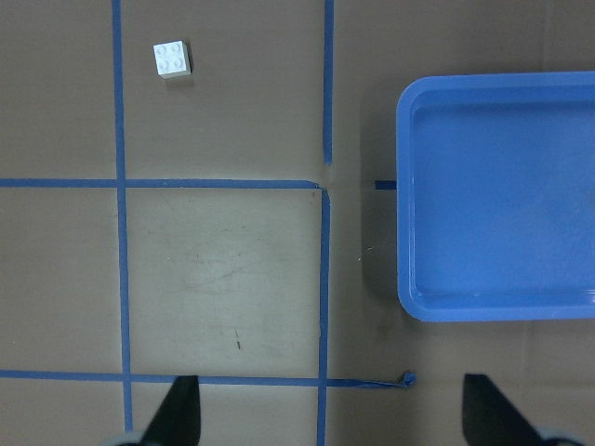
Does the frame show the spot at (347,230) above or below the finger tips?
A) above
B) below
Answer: A
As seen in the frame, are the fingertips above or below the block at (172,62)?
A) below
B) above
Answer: A
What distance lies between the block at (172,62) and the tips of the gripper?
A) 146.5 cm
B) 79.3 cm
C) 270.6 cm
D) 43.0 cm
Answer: D
